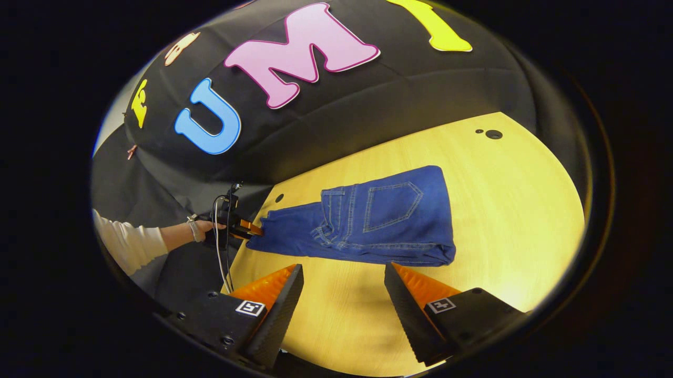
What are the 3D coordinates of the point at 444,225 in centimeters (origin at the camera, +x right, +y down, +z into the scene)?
(17.1, 5.9, 22.4)

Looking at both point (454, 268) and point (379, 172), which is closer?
point (454, 268)

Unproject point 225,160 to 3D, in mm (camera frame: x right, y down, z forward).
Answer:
(-463, -154, 574)

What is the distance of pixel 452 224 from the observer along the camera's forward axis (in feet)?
0.771

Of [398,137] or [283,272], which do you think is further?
[398,137]

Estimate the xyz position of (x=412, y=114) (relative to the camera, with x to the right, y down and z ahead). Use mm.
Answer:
(224, -266, 415)

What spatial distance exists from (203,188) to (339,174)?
2.365 feet

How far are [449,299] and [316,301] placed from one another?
285mm

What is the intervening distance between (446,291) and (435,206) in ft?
0.672

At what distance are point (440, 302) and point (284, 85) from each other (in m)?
0.552

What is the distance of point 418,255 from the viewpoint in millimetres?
223

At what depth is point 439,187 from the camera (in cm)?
27.1

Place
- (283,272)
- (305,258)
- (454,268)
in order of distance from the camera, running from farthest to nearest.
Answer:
(305,258) > (454,268) > (283,272)

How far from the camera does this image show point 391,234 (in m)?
0.269

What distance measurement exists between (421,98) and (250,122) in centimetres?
53.8

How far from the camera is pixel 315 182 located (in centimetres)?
58.9

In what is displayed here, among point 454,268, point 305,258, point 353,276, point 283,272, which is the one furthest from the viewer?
point 305,258

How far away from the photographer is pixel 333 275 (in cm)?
29.2

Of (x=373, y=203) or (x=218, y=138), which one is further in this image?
(x=218, y=138)

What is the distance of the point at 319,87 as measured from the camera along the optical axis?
37.2 centimetres

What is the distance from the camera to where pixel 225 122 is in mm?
440

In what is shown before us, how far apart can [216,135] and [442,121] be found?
791 mm

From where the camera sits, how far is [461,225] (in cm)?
22.3
